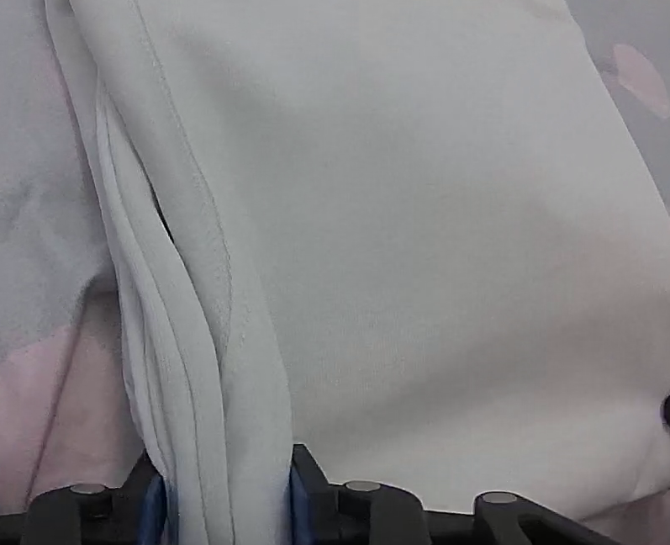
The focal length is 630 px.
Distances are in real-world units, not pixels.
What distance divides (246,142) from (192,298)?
0.189 feet

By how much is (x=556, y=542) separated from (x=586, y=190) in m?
0.184

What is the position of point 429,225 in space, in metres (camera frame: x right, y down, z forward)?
(0.031, -0.015, 0.201)

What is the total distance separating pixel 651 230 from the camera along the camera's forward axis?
0.254 metres

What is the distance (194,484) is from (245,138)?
10.2 centimetres

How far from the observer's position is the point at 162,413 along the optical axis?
134mm

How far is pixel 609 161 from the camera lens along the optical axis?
26.0cm

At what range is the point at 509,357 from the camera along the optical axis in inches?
7.98

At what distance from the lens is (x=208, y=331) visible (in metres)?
0.143

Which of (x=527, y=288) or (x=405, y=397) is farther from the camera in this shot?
(x=527, y=288)

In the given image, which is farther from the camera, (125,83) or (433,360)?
(433,360)

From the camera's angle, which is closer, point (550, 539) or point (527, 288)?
point (550, 539)

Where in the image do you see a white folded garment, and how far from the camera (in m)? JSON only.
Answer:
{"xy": [393, 171], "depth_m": 0.201}

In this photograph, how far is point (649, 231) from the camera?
25.2 centimetres

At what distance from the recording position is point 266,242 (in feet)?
0.572

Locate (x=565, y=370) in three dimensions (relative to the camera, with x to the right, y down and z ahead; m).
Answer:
(0.084, 0.034, 0.214)

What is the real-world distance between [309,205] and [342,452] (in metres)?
0.071

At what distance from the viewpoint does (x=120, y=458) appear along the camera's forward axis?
0.565 ft
